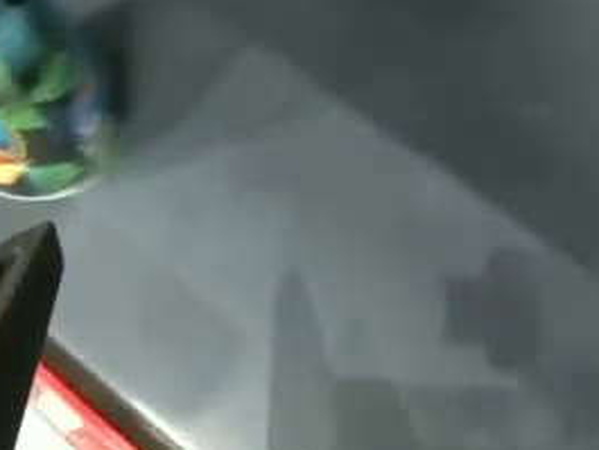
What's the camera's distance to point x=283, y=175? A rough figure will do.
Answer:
It's about 30 cm away.
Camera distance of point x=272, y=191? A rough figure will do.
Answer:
The camera is 30 cm from point x=272, y=191.
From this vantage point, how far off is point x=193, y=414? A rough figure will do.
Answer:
Roughly 27 cm.
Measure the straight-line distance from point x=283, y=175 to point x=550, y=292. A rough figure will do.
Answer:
Best guess: 11 cm.
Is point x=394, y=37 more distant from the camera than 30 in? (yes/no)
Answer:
no
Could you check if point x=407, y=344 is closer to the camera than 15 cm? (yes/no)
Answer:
no
